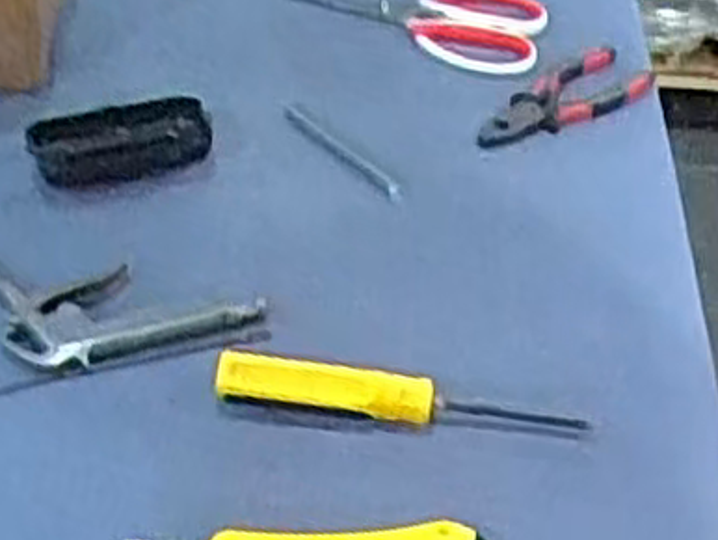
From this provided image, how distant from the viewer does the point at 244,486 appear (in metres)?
0.663

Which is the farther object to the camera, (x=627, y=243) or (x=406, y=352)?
(x=627, y=243)

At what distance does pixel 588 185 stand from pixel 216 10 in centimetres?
31.2

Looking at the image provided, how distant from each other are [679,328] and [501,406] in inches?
6.11

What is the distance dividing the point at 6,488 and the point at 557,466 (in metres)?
0.284

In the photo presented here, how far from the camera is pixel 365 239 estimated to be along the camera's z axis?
2.601 ft

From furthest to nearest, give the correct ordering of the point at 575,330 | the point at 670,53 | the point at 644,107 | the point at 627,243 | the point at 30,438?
the point at 670,53 → the point at 644,107 → the point at 627,243 → the point at 575,330 → the point at 30,438

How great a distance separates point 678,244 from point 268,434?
0.319 meters

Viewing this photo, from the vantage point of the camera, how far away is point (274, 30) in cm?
96.9

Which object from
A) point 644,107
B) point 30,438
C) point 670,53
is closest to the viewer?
point 30,438

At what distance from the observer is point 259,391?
2.255 feet

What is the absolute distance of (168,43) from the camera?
0.929 meters

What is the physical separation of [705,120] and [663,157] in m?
1.298

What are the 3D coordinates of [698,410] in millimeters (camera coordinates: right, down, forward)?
(195, 80, 746)

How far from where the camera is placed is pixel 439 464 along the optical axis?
68.1 cm

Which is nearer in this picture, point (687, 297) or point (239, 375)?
point (239, 375)

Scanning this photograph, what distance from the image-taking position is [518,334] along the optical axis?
0.748 meters

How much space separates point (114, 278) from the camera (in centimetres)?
74.8

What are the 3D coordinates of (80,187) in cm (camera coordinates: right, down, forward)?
(-17.1, -5.1, 82.2)

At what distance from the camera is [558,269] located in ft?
2.615

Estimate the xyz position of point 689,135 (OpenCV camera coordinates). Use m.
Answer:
(0.539, -0.220, 2.142)

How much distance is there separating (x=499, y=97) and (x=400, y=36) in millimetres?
107
